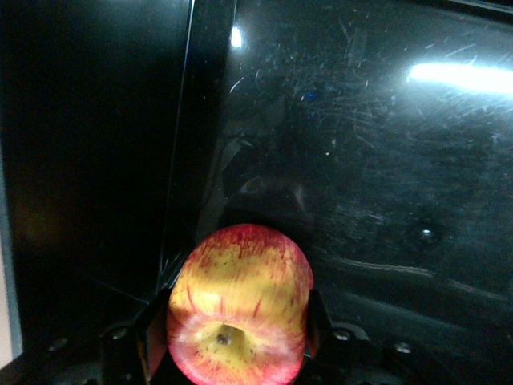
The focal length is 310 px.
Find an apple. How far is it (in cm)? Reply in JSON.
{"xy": [239, 309], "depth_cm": 12.4}
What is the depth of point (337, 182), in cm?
16.8
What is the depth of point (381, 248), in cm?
17.7
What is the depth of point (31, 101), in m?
0.086
